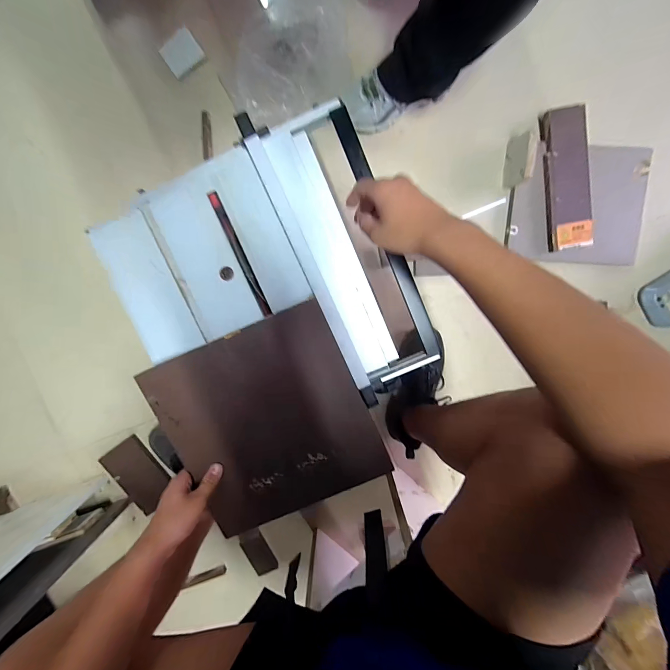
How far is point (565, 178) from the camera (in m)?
0.677
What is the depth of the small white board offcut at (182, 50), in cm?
68.2
